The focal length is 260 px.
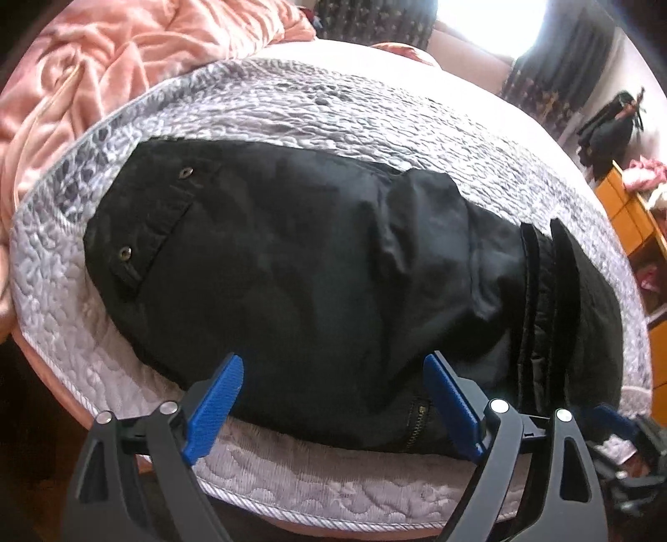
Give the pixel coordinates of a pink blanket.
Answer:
(104, 54)

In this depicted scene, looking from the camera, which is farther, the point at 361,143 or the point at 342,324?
the point at 361,143

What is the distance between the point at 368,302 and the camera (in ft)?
0.52

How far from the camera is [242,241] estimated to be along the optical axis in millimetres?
163

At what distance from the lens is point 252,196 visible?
0.18 metres

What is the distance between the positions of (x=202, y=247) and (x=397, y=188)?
6.38 inches

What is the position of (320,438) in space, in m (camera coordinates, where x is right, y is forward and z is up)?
(-0.007, 0.139, -0.095)

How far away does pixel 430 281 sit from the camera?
0.529 ft

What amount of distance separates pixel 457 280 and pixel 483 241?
2.51 inches

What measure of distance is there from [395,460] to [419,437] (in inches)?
1.36

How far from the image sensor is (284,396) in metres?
0.14

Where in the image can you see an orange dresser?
[625,217]

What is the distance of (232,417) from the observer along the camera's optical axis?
0.15 metres

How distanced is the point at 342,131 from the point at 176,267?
0.884 ft

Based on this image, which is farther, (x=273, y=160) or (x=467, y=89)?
(x=467, y=89)

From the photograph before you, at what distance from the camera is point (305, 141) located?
277 mm

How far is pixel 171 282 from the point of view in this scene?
5.99 inches

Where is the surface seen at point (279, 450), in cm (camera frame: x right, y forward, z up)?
(-3.5, 14.4, -11.2)

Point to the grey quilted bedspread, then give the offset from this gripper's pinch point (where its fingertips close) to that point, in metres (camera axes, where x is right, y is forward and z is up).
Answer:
(292, 104), offset (-0.061, 0.193, 0.312)

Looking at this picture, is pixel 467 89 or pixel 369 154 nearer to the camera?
pixel 369 154
